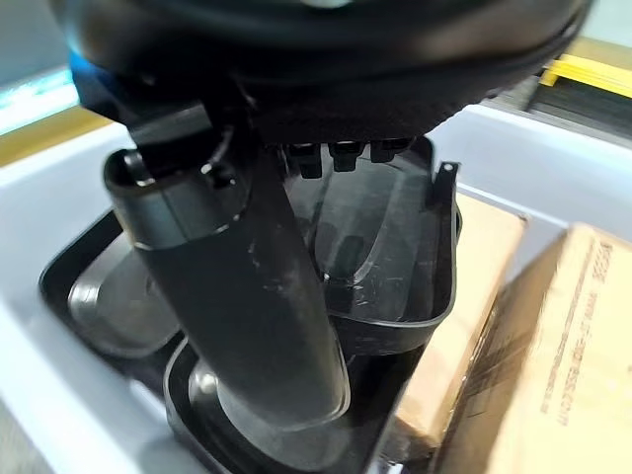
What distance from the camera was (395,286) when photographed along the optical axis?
0.180m

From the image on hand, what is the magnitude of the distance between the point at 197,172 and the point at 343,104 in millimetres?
29

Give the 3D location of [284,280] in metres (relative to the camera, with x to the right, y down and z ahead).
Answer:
(-0.007, 0.008, 0.065)

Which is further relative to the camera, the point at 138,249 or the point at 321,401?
the point at 321,401

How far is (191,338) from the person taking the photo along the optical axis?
0.069 metres

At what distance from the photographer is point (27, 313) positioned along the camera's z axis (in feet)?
0.719

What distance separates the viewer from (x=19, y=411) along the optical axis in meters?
0.140

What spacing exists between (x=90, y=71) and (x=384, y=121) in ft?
0.176

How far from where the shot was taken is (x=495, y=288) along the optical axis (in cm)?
24.7

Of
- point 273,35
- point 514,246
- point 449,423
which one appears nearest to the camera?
point 273,35

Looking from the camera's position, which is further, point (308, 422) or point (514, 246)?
point (514, 246)

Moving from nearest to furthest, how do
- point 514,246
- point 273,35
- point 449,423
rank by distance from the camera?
point 273,35, point 449,423, point 514,246

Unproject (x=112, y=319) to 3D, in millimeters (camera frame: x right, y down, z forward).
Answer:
(-163, 59, 239)

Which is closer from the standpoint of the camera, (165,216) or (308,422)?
(165,216)

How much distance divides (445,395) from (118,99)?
231 mm

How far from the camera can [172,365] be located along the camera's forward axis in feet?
0.651

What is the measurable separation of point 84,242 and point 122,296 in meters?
0.058

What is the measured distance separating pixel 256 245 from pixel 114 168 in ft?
0.094

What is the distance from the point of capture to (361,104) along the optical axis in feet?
0.180

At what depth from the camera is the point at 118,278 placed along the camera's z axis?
0.848ft

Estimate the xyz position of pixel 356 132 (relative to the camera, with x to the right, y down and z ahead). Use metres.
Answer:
(0.009, -0.024, 0.064)

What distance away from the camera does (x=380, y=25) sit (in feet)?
0.137

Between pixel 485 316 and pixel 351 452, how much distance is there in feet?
0.466
